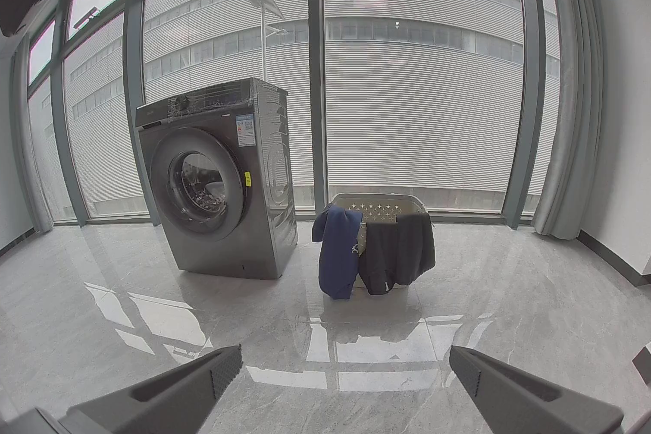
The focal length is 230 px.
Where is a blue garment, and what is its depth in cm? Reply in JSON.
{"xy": [337, 225], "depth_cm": 77.5}
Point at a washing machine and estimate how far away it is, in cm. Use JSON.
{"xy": [214, 145], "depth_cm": 68.3}
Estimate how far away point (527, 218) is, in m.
1.52
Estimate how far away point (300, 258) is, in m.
1.18
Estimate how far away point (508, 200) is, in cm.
149.6
